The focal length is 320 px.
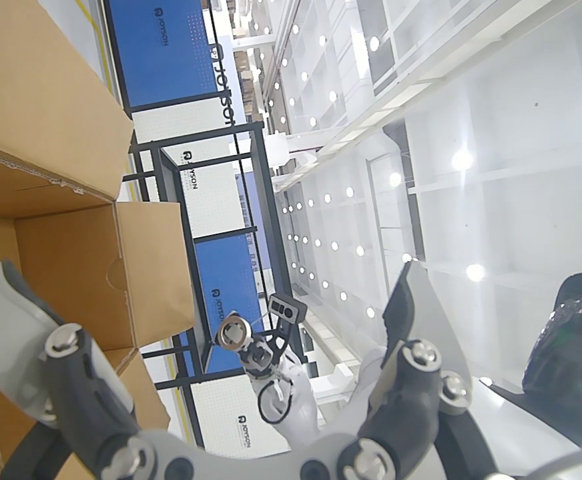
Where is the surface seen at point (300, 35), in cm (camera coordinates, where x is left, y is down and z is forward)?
(-18.8, -385.1, 608.1)

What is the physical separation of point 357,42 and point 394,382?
613.0cm

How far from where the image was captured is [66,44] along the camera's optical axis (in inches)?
10.36

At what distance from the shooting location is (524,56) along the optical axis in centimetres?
396.5

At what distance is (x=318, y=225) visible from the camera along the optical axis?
23.854ft

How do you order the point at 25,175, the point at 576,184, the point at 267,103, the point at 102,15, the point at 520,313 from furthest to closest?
1. the point at 267,103
2. the point at 520,313
3. the point at 576,184
4. the point at 102,15
5. the point at 25,175

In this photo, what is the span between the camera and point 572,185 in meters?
3.738

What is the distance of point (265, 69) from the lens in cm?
629.8

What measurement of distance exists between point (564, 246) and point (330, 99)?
14.002 feet

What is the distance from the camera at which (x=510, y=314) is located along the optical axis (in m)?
4.382

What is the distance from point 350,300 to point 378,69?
165.63 inches

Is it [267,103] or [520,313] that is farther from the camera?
[267,103]

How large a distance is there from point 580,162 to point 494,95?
1.278 metres

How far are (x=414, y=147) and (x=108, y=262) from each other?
540.4 centimetres

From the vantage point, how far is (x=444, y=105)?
4732 mm

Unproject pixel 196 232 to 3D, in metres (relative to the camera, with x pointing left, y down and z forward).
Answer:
(0.975, -0.077, 3.234)

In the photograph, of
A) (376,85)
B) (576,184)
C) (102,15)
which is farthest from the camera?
(376,85)

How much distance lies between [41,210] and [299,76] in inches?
270.44

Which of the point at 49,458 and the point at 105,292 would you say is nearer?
the point at 49,458

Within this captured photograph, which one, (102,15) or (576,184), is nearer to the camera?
(102,15)

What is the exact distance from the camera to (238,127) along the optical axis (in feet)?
3.324

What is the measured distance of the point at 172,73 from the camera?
325.4 cm

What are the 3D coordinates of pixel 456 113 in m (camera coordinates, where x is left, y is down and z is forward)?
(-2.242, -1.725, 4.629)
